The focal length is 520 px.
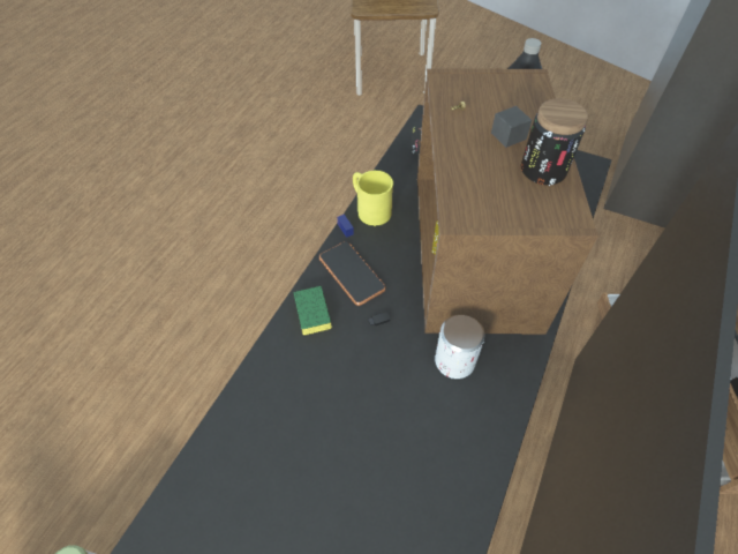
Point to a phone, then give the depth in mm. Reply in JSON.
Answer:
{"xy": [352, 272], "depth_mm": 1084}

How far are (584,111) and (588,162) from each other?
0.57 m

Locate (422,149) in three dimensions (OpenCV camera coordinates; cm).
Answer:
(11.8, -28.1, 115.7)

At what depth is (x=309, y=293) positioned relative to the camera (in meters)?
1.03

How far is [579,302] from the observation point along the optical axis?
7.041 ft

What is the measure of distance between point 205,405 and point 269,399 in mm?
1087

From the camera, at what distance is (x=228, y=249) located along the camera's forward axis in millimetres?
2325

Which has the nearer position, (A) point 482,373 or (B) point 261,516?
(B) point 261,516

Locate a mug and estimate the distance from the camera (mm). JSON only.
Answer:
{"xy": [374, 204], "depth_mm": 1115}

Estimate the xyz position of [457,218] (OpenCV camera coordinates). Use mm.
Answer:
(133, -88, 790)

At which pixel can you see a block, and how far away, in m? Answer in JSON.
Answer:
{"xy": [511, 126], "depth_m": 0.847}

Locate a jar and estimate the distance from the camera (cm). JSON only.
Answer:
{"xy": [554, 141], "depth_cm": 75.4}

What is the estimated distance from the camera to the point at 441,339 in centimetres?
89.2

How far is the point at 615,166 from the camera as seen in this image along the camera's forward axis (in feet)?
8.55

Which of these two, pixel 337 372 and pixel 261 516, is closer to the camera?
pixel 261 516

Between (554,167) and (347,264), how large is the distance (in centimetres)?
46.5

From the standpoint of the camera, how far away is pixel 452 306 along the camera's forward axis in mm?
931

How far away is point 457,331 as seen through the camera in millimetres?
885

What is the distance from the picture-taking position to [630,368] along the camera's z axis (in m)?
1.19

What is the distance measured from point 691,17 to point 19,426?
2.87m

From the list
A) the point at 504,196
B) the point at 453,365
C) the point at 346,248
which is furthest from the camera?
the point at 346,248
